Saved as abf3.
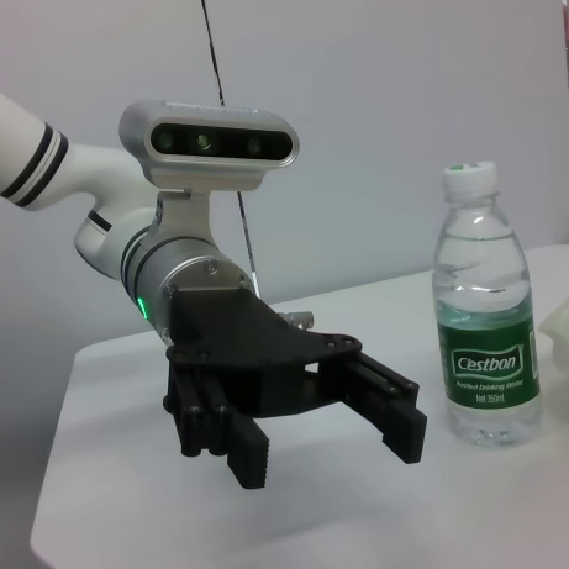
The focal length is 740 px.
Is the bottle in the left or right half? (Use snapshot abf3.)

right

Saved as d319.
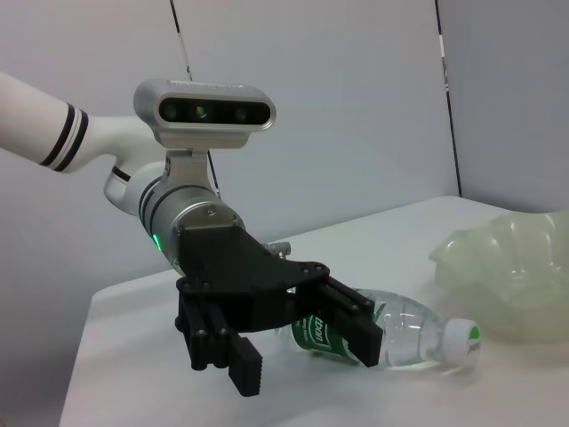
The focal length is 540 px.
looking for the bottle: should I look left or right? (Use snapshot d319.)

right

